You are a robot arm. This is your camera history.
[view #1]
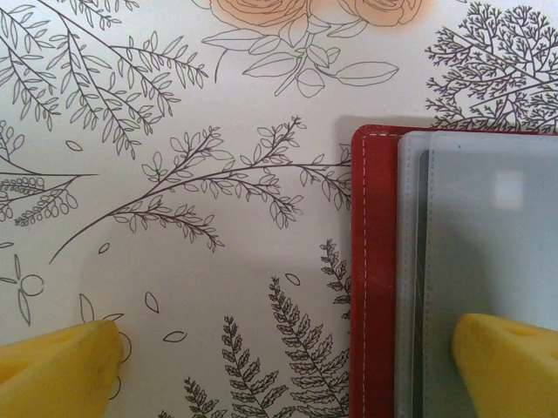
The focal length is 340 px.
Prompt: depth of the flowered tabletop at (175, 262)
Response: approx. 10.3 cm

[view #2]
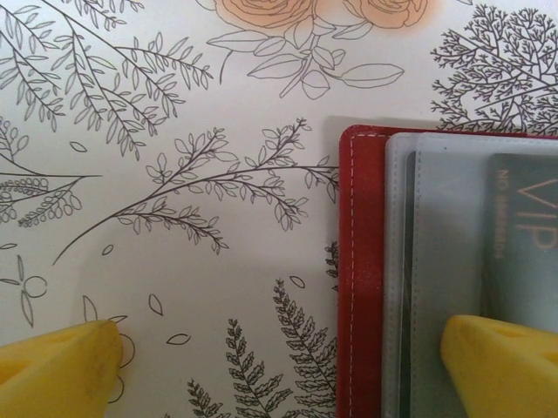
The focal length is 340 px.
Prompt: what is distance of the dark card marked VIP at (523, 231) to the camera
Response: approx. 9.4 cm

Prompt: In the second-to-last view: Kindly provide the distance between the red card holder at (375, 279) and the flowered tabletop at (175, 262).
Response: approx. 6.0 cm

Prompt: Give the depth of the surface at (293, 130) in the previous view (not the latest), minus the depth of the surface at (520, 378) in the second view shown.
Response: 4.2 cm

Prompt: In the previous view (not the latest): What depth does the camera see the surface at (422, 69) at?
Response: approx. 11.1 cm

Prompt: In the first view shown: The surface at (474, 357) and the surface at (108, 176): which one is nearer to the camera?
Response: the surface at (474, 357)

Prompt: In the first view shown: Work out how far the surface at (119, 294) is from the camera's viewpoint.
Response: approx. 10.2 cm

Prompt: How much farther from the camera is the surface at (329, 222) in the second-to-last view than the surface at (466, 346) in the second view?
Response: 2.1 cm

